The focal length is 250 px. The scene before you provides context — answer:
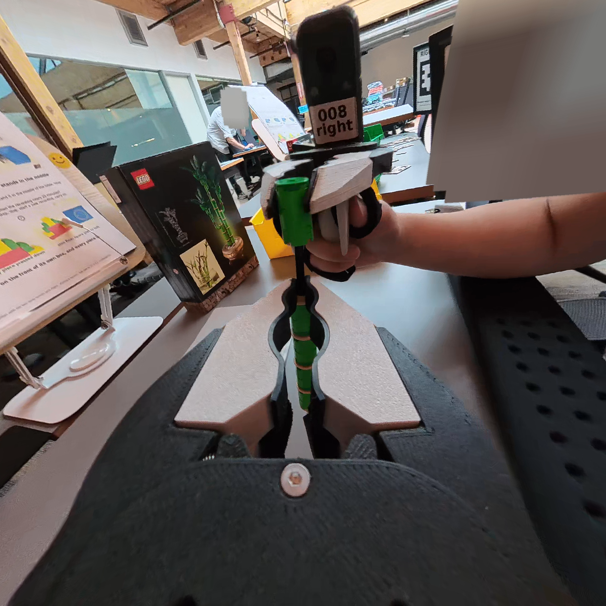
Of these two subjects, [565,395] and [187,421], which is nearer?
[187,421]

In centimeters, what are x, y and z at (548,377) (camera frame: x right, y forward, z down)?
(21.6, 22.4, 6.6)

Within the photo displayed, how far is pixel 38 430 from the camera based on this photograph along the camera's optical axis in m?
0.351

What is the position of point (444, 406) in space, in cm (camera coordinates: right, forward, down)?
(3.8, 6.7, 2.8)

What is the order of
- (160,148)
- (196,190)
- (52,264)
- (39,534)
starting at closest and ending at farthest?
(39,534)
(52,264)
(196,190)
(160,148)

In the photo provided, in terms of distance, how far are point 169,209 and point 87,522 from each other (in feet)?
1.470

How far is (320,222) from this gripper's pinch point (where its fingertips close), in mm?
79

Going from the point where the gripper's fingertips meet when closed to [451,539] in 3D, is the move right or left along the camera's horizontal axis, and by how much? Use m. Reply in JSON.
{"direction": "right", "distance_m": 0.025}

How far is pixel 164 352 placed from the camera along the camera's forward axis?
16.71 inches

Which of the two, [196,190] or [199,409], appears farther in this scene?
[196,190]

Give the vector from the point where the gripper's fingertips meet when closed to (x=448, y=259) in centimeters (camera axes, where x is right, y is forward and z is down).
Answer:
(18.1, 16.3, -3.9)

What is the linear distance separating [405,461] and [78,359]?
573 millimetres

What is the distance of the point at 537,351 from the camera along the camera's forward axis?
246 mm

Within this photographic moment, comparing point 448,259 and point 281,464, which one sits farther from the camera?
point 448,259

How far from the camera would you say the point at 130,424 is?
0.211 feet

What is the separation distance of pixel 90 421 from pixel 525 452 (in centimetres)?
47.7

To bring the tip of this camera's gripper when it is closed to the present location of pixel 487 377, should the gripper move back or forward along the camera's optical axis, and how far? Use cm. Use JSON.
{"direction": "forward", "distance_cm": 9.6}

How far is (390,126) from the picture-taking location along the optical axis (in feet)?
5.627

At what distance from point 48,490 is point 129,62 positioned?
649.1cm

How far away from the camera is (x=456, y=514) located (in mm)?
45

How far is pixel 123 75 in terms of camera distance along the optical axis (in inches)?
169.31

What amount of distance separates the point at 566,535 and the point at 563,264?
29.1 centimetres

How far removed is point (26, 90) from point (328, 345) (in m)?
3.521

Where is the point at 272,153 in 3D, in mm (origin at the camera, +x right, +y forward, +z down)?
(-146, 1227, -721)

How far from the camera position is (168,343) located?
1.449 feet

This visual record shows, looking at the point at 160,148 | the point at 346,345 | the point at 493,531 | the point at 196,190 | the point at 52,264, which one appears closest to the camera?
the point at 493,531

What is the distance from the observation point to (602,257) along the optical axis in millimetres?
287
